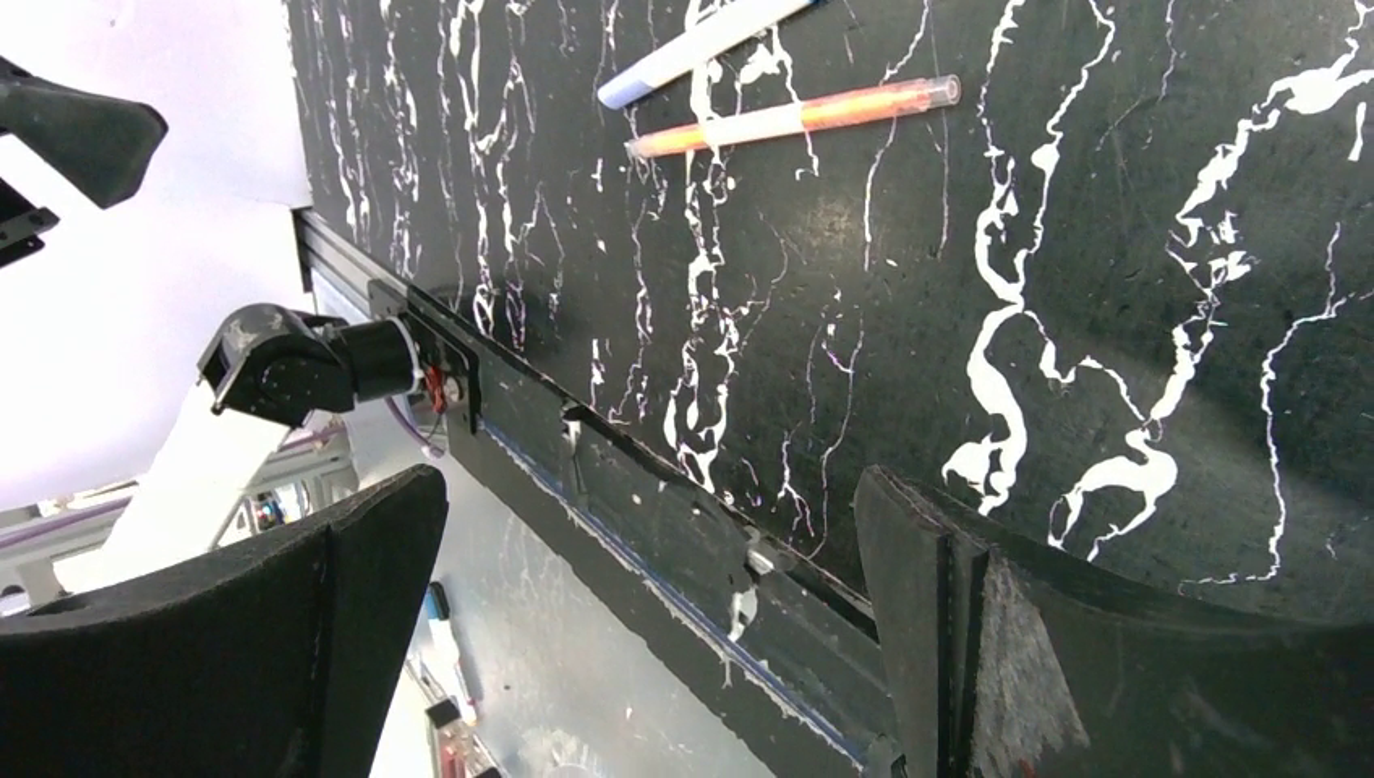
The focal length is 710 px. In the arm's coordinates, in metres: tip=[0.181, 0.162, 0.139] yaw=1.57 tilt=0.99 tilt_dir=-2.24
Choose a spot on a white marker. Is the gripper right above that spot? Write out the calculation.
White marker: pixel (645, 76)
Spot straight below the gripper: (956, 366)
Offset right in the picture ≈ -0.148 m
Offset up in the picture ≈ 0.095 m
Picture right, in the arm's axes = (cos(yaw), sin(yaw)) = (cos(1.57), sin(1.57)) = (0.001, 1.000)
Picture up, in the arm's axes = (-sin(yaw), cos(yaw)) = (-1.000, 0.001)
Move = offset right × picture right + offset up × picture up = -0.148 × (0.001, 1.000) + 0.095 × (-1.000, 0.001) = (-0.095, -0.148) m
Goal = tip + move = (0.181, 0.162) + (-0.095, -0.148) = (0.086, 0.014) m
Length of the move = √((-0.095)² + (-0.148)²) = 0.176 m
Lined up (within 0.02 m)? 0.176 ≥ 0.02, so no
